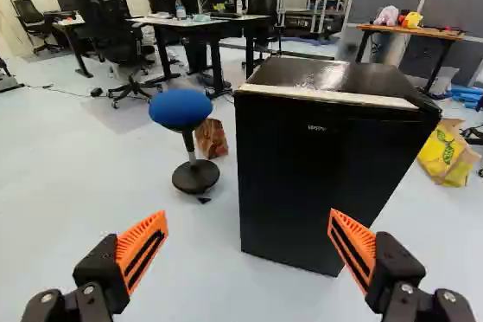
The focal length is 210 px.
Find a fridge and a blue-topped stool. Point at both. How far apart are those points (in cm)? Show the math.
Fridge: pixel (319, 161), depth ≈ 56.9 cm
Blue-topped stool: pixel (180, 110), depth ≈ 93.5 cm
Gap in the image plane ≈ 55.8 cm
Depth gap = 93.5 - 56.9 = 36.6 cm
Straight-line distance = √(gap in the image plane² + depth gap²) = √(55.8² + 36.6²) = 66.7 cm
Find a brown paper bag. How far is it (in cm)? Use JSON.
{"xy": [212, 138], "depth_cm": 147.0}
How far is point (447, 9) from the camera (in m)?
2.149
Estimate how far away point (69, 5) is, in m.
2.566
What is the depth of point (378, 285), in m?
0.114
